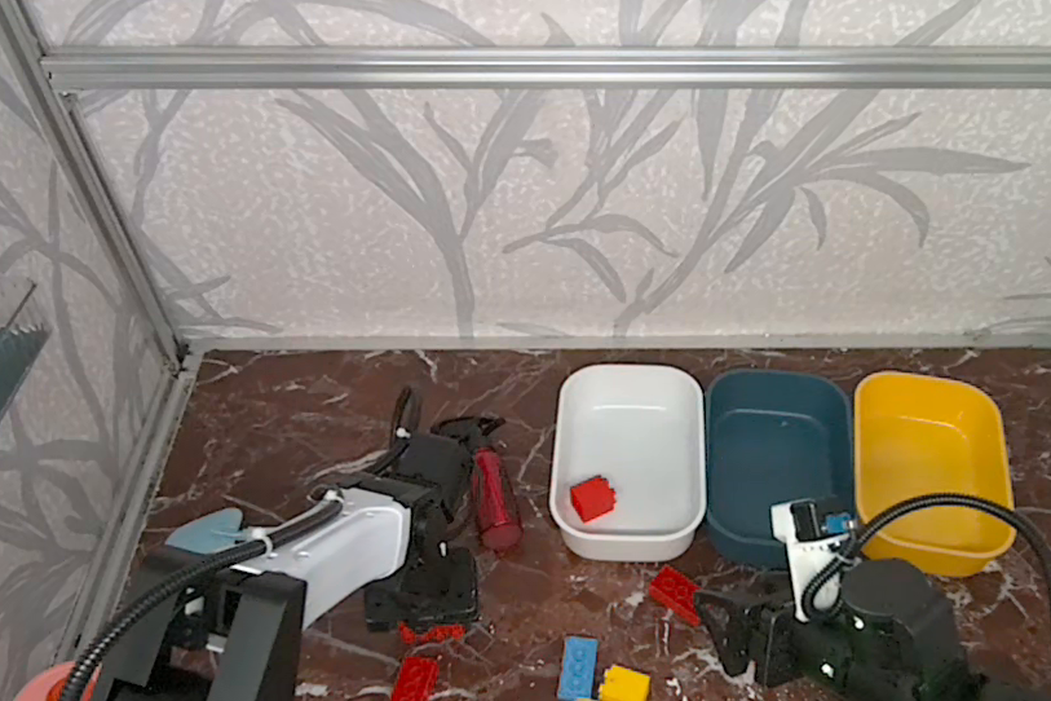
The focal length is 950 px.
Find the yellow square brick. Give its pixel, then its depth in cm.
(619, 683), 90.7 cm
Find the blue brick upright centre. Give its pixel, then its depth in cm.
(581, 656), 95.6 cm
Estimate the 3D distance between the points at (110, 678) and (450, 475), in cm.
36.1
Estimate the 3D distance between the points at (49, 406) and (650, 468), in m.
0.653
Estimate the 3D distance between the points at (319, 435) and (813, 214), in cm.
64.6
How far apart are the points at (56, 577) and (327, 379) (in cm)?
37.5
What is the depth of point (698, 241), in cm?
116.1
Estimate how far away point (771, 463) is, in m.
1.105
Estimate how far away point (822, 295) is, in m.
1.227
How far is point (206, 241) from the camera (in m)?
1.142
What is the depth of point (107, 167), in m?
1.052
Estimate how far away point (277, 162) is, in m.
1.065
